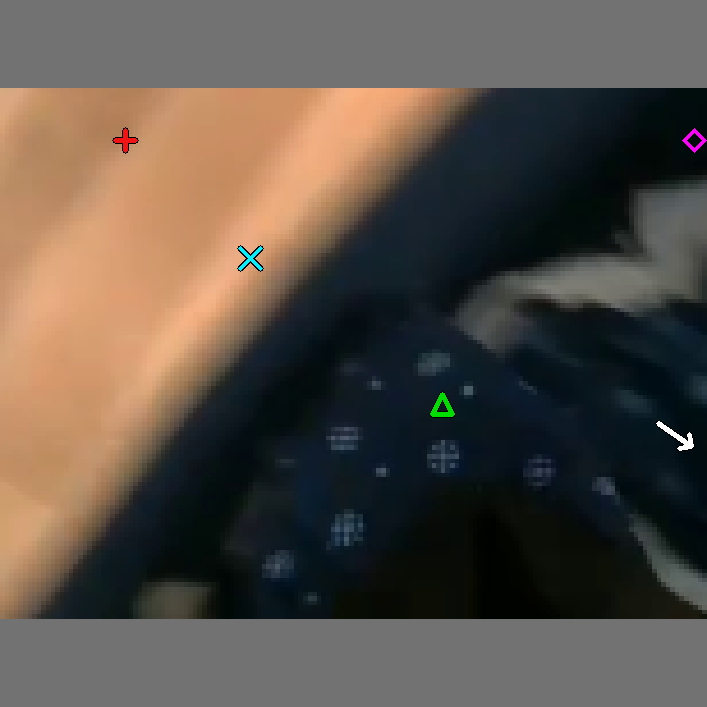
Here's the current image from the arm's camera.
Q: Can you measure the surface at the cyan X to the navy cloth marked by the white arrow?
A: 161 mm
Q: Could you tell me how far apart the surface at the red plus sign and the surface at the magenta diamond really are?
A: 185 mm
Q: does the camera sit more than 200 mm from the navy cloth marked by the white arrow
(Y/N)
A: N
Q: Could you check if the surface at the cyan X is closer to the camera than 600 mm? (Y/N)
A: Y
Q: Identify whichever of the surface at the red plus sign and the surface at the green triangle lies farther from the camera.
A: the surface at the red plus sign
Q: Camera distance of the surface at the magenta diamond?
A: 235 mm
